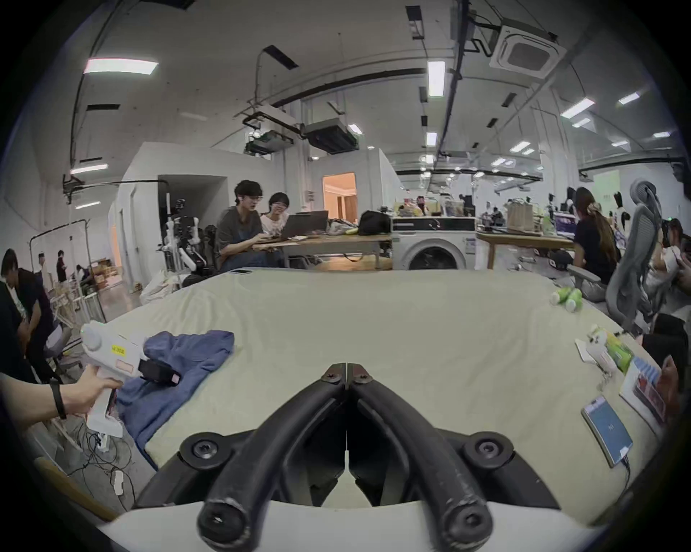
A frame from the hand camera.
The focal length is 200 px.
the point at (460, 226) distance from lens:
117.5 centimeters
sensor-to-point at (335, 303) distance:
69.3 centimeters
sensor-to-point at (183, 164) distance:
308.4 centimeters
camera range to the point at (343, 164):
581.7 centimeters
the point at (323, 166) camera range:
598.7 centimeters
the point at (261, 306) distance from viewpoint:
69.4 centimeters
